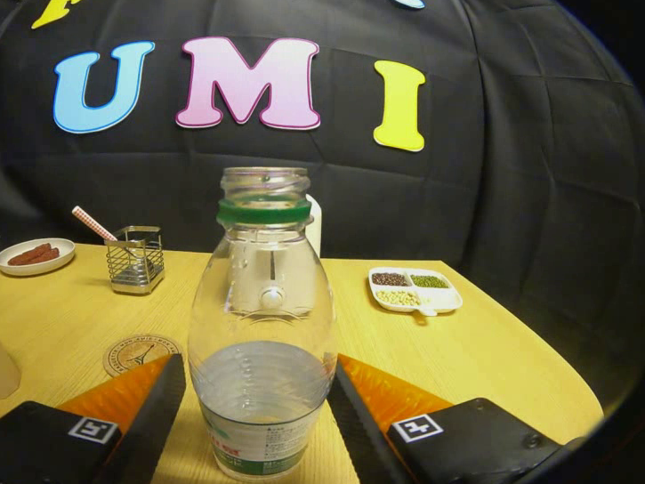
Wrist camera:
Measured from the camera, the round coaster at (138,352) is 244 millimeters away.
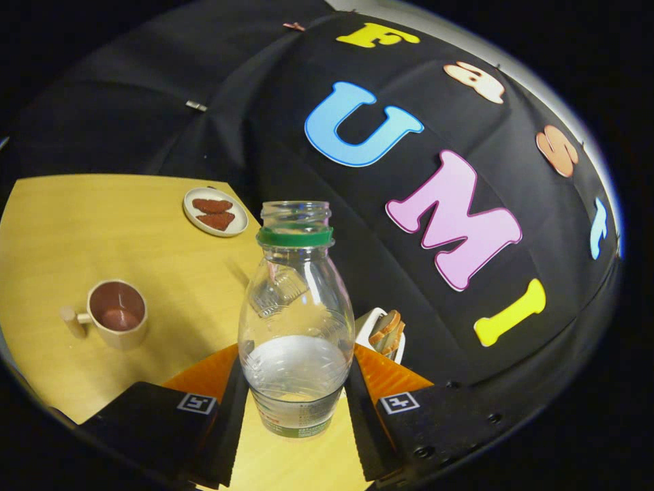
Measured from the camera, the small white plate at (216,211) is 602 millimeters away.
